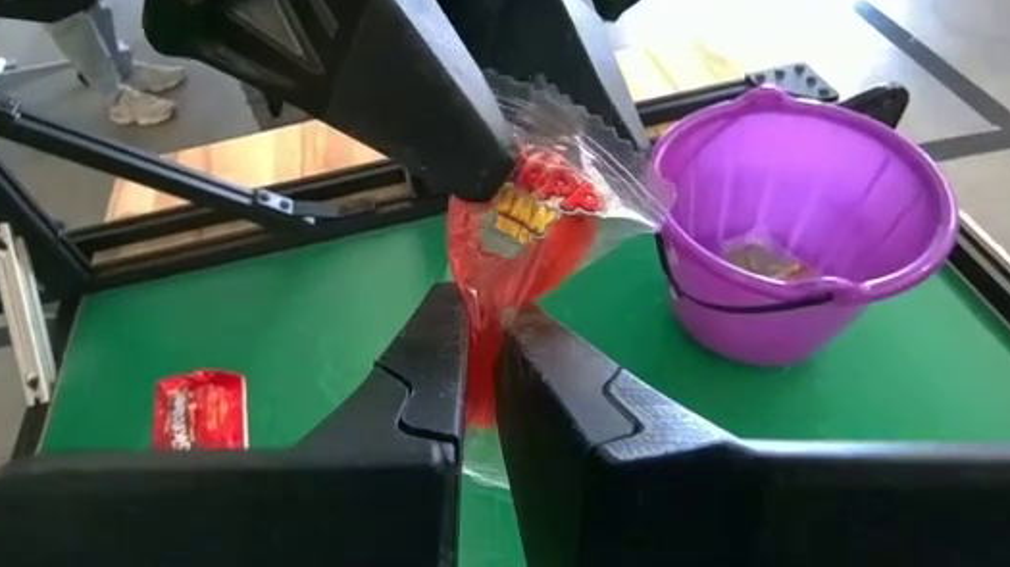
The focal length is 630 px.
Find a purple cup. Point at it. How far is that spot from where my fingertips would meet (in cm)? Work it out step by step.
Where the fingertips would meet: at (492, 324), depth ≈ 10.9 cm
Purple cup: at (803, 204), depth ≈ 45.5 cm
Forward = object depth - fingertip depth = 45.5 - 10.9 = 34.6 cm
Right of the fingertips ≈ 26.1 cm
Down from the fingertips ≈ -2.8 cm
Straight-line distance = √(forward² + right² + down²) = √(34.6² + 26.1² + (-2.8)²) = 43.4 cm
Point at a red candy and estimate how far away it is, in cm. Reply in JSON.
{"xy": [493, 291], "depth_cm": 9.6}
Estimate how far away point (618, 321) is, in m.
0.483
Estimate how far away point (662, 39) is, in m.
0.718
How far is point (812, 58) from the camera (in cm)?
194.0
